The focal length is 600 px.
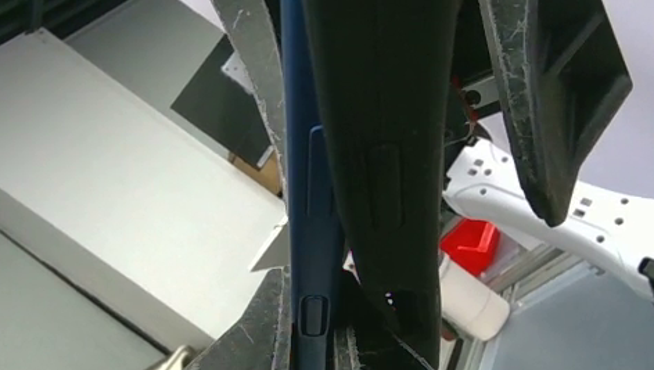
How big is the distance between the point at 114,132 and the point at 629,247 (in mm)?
2757

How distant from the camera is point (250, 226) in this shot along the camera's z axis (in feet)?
9.64

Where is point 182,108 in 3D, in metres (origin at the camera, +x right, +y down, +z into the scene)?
(-0.291, -0.151, 1.209)

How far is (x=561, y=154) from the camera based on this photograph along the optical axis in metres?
0.15

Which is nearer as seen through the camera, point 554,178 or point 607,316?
point 554,178

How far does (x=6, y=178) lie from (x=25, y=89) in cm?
50.1

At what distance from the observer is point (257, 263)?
1.29m

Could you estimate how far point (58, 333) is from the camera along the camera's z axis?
2.50m

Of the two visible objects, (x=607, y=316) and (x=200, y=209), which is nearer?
(x=607, y=316)

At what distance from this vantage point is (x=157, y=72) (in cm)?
325.4

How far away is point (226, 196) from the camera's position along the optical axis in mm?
2972

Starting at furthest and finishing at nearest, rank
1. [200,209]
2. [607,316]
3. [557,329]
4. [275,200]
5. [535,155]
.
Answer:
[275,200] > [200,209] > [557,329] > [607,316] > [535,155]

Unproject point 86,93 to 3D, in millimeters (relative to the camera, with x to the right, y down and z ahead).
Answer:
(-1172, -443, 2927)

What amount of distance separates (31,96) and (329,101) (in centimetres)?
305.9

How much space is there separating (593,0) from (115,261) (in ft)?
8.43

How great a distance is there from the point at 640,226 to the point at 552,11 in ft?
1.02

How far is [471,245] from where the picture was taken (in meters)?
1.31

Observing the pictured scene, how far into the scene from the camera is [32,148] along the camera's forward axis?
2.63 metres

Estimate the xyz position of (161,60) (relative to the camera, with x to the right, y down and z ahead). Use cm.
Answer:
(-91.0, -68.1, 331.5)

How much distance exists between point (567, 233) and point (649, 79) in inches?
11.34

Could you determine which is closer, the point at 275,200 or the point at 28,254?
the point at 28,254

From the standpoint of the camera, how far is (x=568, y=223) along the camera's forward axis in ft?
1.53

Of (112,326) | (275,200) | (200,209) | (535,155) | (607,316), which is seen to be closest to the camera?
(535,155)
